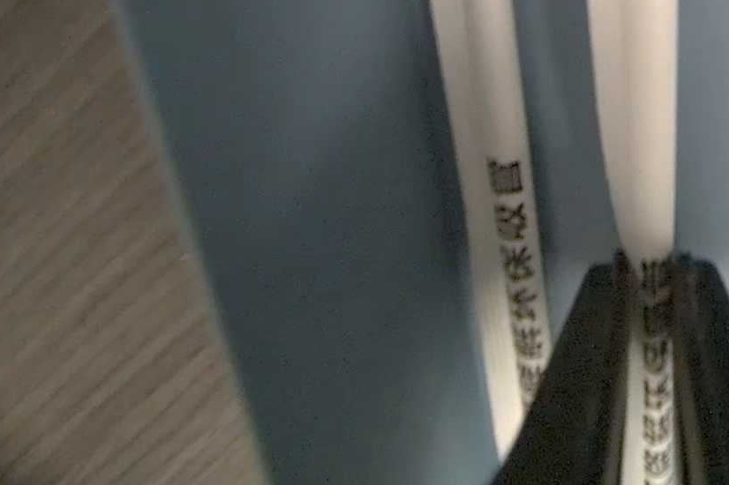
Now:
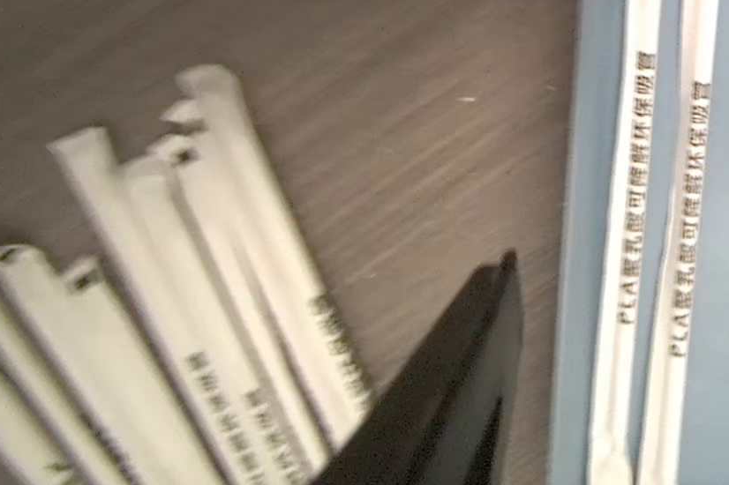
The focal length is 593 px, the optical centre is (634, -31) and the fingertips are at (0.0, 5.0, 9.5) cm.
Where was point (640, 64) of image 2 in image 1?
[494, 185]
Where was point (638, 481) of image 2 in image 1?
out of view
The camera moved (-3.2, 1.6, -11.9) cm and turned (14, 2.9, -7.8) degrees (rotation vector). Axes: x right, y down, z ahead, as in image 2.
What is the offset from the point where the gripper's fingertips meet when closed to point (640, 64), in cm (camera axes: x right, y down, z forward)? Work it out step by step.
In image 1: (494, 185)
Lens distortion: small
Corrected for the turn = (494, 185) rotated by (-14, -2.9, 7.8) degrees = (398, 346)
Shift in y = 346 − 64 = 282 px
Pixels from centre = 346 − (-31) = 377 px
Depth = (focal length × move down − pixels from centre × move ahead) / shift = (593 × 1.6 − 377 × (-11.9)) / 282 = (948.8 − (-4486.3)) / 282 = 5435.1 / 282 = 19.3 cm
Right of the camera ≈ 0.2 cm
Down from the camera ≈ 2.9 cm
Offset = (right, down, depth) − fingertips = (0.2, 2.9, 19.3) − (0.0, 5.0, 9.5) = (0.2, -2.1, 9.8) cm
Is that point where the fingertips would close? no
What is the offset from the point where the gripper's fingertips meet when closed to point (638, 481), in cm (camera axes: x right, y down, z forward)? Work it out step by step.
In image 1: out of view, so can't triangulate
Depth by eye ≈ 19.9 cm
Right of the camera ≈ 0.1 cm
Down from the camera ≈ 16.1 cm
Offset = (right, down, depth) − fingertips = (0.1, 16.1, 19.9) − (0.0, 5.0, 9.5) = (0.1, 11.1, 10.4) cm
Is that point where the fingertips would close? no
